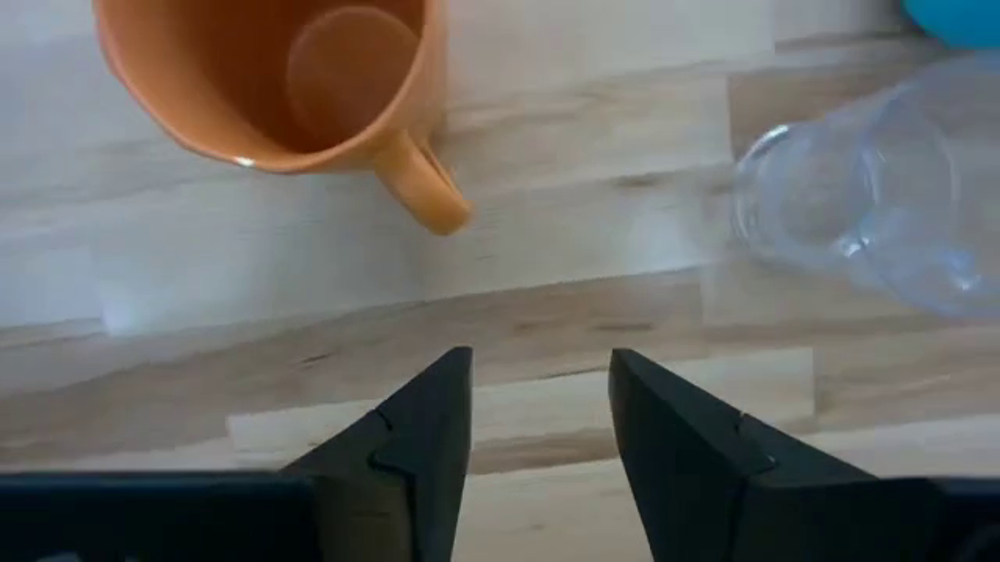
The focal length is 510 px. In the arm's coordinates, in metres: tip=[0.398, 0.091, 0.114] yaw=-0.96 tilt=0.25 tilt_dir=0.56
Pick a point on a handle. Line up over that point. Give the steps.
Handle: at (411, 172)
Spot straight below the gripper: (522, 296)
Gap right in the image ≈ -0.037 m
Gap up in the image ≈ 0.048 m
Image right, in the arm's axes = (cos(yaw), sin(yaw)) = (cos(-0.96), sin(-0.96)) = (0.574, -0.819)
Image up, in the arm's axes = (-sin(yaw), cos(yaw)) = (0.819, 0.574)
Move = gap right × image right + gap up × image up = -0.037 × (0.574, -0.819) + 0.048 × (0.819, 0.574) = (0.018, 0.058) m
New position = tip + move = (0.398, 0.091) + (0.018, 0.058) = (0.416, 0.149) m
Length of the move = √(0.018² + 0.058²) = 0.061 m
Lined up before the move (within 0.02 m)? 0.061 ≥ 0.02, so no
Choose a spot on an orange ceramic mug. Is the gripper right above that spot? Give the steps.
Orange ceramic mug: at (289, 86)
Spot straight below the gripper: (522, 296)
Gap right in the image ≈ -0.105 m
Gap up in the image ≈ 0.096 m
Image right, in the arm's axes = (cos(yaw), sin(yaw)) = (cos(-0.96), sin(-0.96)) = (0.574, -0.819)
Image up, in the arm's axes = (-sin(yaw), cos(yaw)) = (0.819, 0.574)
Move = gap right × image right + gap up × image up = -0.105 × (0.574, -0.819) + 0.096 × (0.819, 0.574) = (0.018, 0.141) m
New position = tip + move = (0.398, 0.091) + (0.018, 0.141) = (0.416, 0.232) m
Length of the move = √(0.018² + 0.141²) = 0.142 m
Lined up (within 0.02 m)? 0.142 ≥ 0.02, so no
